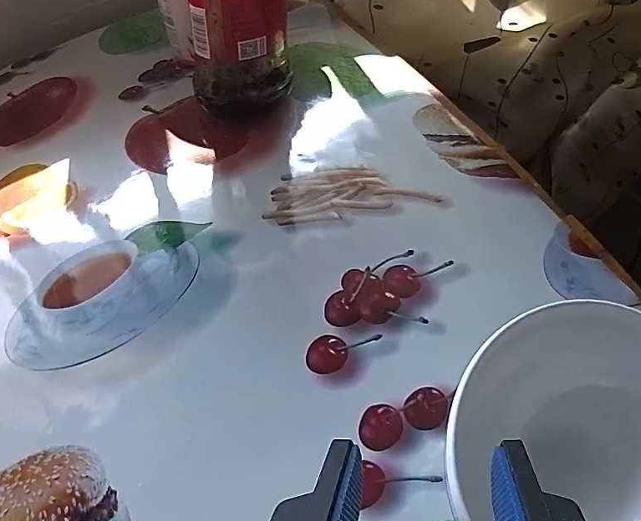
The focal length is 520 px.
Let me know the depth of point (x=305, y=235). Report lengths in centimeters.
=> Depth: 25.9 cm.
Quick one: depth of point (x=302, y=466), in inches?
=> I'd say 7.4 in.
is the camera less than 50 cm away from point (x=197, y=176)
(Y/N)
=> Y.
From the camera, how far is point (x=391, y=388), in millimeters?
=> The camera is 207 mm from point (x=391, y=388).
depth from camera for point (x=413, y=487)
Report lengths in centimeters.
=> It's roughly 18.1 cm from the lens.
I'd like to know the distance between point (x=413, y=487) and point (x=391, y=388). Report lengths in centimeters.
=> Looks like 4.3 cm.
